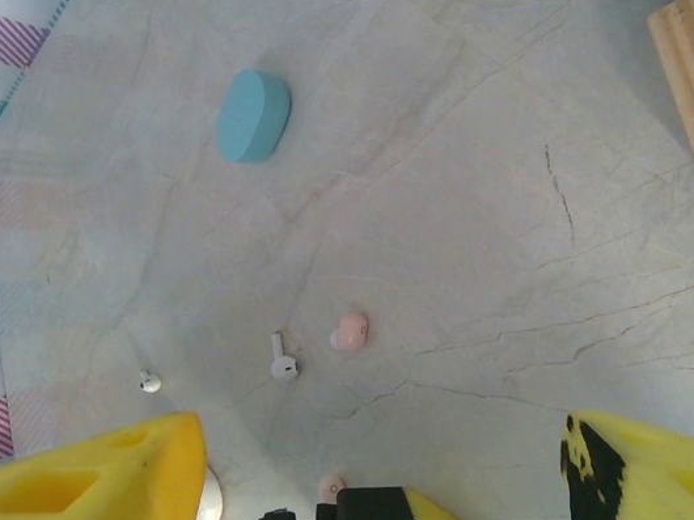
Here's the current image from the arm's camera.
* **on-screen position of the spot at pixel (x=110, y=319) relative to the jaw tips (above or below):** above
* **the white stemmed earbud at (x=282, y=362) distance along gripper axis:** 19 cm
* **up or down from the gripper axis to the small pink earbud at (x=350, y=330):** down
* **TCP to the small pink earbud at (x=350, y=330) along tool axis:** 16 cm
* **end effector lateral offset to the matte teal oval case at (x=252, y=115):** 8 cm left
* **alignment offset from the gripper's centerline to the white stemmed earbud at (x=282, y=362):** 6 cm left and 14 cm down
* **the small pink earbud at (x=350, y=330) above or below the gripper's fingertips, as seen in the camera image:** above
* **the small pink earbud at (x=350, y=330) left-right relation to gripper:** left
